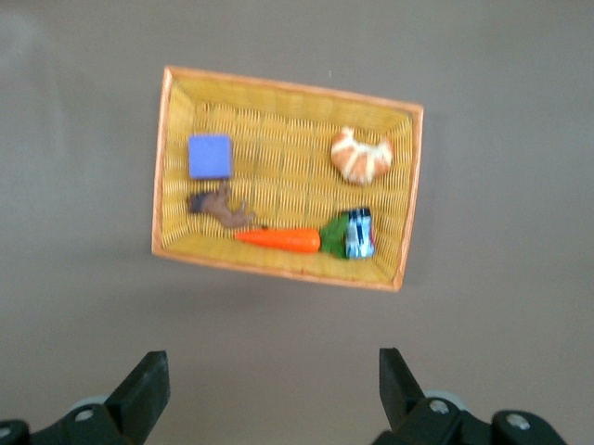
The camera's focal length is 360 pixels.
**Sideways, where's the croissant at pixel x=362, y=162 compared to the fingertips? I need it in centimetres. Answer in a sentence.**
The lateral move that lines the hand up with the croissant at pixel x=362, y=162 is 11 centimetres right.

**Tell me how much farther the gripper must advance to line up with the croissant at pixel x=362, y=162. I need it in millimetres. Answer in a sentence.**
Along where the gripper points, the separation between its tips and the croissant at pixel x=362, y=162 is 408 millimetres.

